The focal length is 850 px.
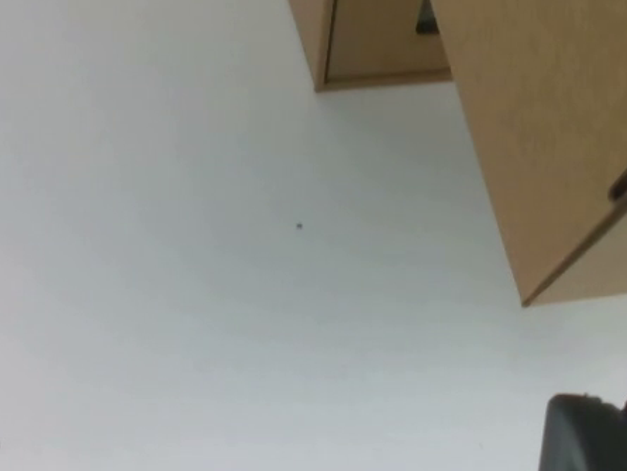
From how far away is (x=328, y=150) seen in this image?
467mm

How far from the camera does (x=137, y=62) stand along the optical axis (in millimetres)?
504

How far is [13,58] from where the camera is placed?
502 millimetres

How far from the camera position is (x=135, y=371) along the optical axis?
375mm

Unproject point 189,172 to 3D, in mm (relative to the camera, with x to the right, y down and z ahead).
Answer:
(-66, -33, 451)

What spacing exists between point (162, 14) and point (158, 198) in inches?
5.93

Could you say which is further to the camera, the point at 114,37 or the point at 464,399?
the point at 114,37

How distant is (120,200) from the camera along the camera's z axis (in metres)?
0.44

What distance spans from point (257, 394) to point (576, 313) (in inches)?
6.21

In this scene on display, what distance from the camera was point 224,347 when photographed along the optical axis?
38.6cm

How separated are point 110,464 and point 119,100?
219 millimetres

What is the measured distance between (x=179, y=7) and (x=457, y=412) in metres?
0.31

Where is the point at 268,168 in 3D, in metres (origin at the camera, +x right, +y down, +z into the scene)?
(-0.024, -0.036, 0.457)

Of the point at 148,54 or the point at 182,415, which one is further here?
the point at 148,54

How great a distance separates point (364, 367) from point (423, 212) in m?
0.10

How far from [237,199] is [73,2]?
7.56 inches

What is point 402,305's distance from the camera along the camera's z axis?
40.7 centimetres

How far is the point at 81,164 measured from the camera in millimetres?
451

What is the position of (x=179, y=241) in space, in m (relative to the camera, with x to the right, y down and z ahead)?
(-0.067, 0.003, 0.422)

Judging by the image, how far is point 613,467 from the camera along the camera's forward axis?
0.10m
